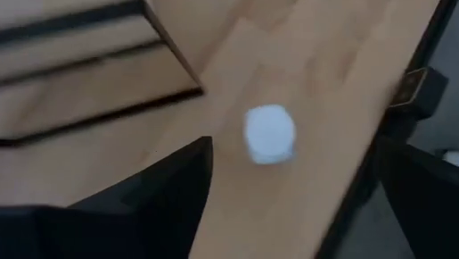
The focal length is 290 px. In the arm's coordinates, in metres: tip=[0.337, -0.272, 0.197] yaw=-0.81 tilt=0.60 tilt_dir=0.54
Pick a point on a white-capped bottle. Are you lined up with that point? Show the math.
White-capped bottle: pixel (269, 134)
Spot straight below the gripper: (261, 161)
Gap right in the image: about 0.005 m
Gap up in the image: about 0.021 m
Image right, in the arm's axes = (cos(yaw), sin(yaw)) = (cos(-0.81), sin(-0.81)) = (0.689, -0.724)
Image up, in the arm's axes = (-sin(yaw), cos(yaw)) = (0.724, 0.689)
Move = gap right * image right + gap up * image up = 0.005 * (0.689, -0.724) + 0.021 * (0.724, 0.689) = (0.019, 0.011) m
New position = tip + move = (0.337, -0.272) + (0.019, 0.011) = (0.356, -0.261) m
Length of the move = sqrt(0.019^2 + 0.011^2) = 0.022 m
Lined up (within 0.02 m)? 0.022 >= 0.02, so no
